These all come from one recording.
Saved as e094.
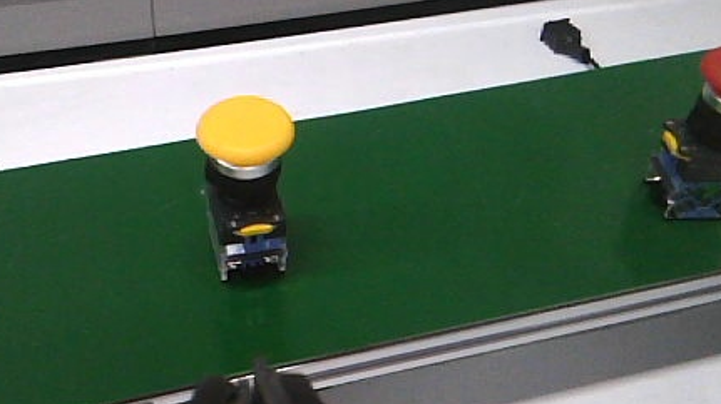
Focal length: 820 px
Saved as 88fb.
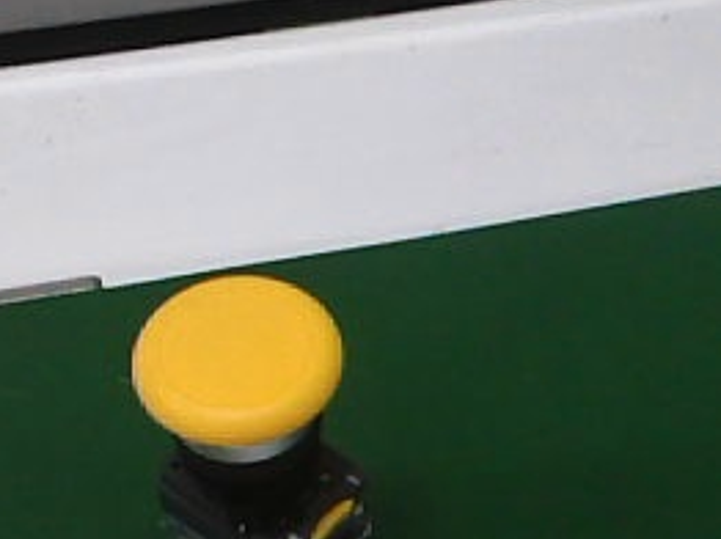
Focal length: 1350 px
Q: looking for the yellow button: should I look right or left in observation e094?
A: Left
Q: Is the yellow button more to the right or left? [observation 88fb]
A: Left
